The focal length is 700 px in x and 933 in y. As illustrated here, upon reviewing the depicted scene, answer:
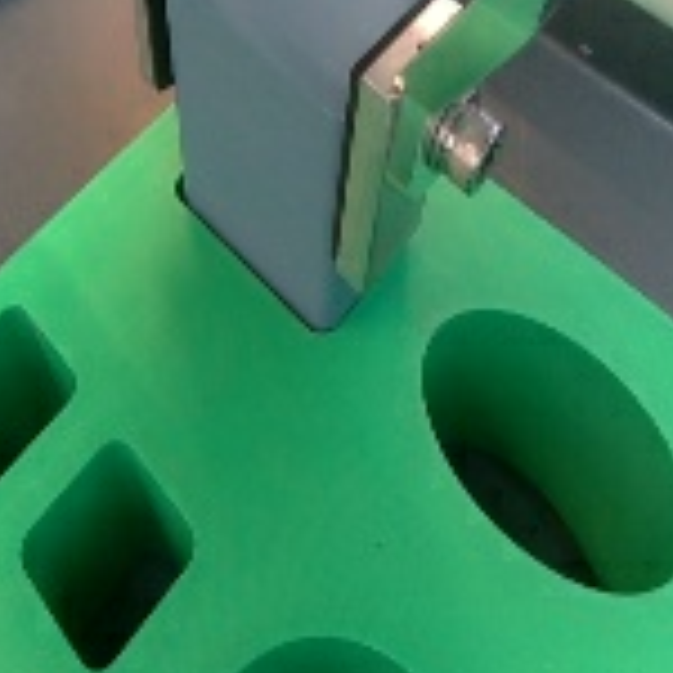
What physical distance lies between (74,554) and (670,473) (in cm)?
12.6

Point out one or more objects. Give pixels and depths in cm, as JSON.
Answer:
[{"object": "block", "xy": [266, 69], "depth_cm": 12.4}]

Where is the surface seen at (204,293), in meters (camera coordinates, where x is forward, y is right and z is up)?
(0.160, -0.031, 0.007)

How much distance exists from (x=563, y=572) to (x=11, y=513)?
0.135 metres

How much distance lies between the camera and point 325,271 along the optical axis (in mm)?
146

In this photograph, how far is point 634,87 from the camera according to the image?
0.258 m

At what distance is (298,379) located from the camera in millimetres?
152

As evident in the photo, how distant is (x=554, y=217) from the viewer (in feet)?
0.776

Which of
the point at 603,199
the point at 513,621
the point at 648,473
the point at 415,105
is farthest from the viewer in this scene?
the point at 603,199

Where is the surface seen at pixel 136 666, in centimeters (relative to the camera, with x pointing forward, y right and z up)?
(12.7, -3.6, -4.5)

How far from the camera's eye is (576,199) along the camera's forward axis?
9.46 inches

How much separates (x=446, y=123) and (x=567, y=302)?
0.064 metres

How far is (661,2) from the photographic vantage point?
7.1cm

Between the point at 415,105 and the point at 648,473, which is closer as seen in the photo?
the point at 415,105

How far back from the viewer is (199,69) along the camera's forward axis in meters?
0.138

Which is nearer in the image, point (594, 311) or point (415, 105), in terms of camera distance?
point (415, 105)

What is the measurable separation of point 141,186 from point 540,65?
16.2 cm

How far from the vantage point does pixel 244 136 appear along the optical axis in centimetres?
13.9
